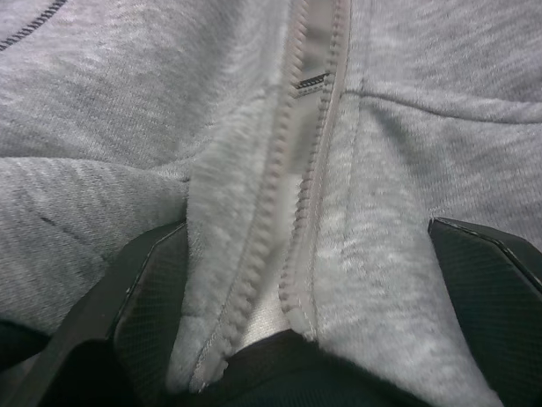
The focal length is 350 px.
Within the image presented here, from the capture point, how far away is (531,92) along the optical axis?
3.80 inches

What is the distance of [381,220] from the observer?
8.9 centimetres

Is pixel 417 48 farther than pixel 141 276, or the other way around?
pixel 417 48

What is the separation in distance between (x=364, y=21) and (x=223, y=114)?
0.197ft

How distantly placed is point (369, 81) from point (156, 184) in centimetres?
7.1

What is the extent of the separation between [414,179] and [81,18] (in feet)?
0.38

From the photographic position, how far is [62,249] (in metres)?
0.07

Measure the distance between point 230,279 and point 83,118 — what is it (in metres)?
0.06

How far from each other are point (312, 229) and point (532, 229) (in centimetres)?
5.5

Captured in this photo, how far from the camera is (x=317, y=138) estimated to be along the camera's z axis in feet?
0.33

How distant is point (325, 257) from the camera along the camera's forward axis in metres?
0.08

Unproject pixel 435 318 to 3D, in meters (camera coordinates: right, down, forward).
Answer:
(0.036, 0.025, 0.075)

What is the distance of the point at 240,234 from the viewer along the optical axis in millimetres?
88

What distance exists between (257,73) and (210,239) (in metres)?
0.06

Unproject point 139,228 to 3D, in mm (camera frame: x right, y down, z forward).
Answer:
(-32, 6, 84)

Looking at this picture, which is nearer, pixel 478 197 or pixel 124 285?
pixel 124 285

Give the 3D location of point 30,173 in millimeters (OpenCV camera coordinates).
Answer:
(-50, -6, 72)

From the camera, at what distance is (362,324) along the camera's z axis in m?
0.07

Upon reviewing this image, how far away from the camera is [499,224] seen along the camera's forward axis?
3.49 inches

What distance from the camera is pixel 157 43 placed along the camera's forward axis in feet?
0.35
